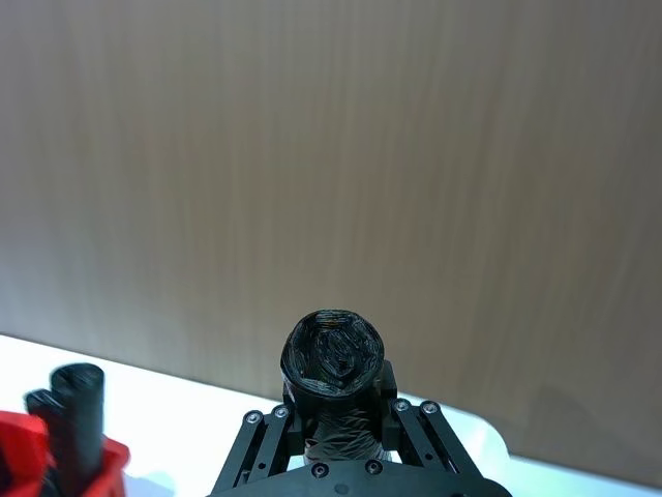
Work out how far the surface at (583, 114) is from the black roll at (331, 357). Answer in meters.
0.317 metres.
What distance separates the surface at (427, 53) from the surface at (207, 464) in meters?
0.468 metres.
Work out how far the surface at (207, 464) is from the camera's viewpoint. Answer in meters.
0.445 metres.
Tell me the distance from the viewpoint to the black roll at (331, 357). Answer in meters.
0.139 metres.
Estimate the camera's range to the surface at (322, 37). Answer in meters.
0.353 metres.
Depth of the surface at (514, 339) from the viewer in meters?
0.422 metres.
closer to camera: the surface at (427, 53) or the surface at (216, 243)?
The surface at (427, 53).
